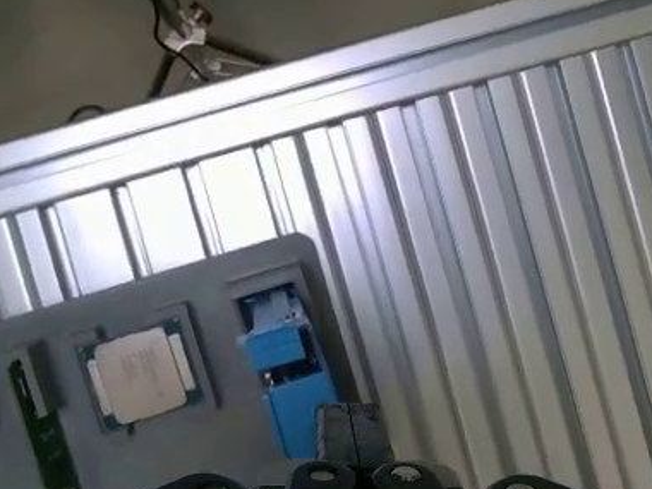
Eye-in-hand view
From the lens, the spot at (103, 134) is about 0.347 m away.
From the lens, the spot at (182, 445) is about 0.355 m away.
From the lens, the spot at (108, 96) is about 1.149 m away.
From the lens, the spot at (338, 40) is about 1.171 m away.
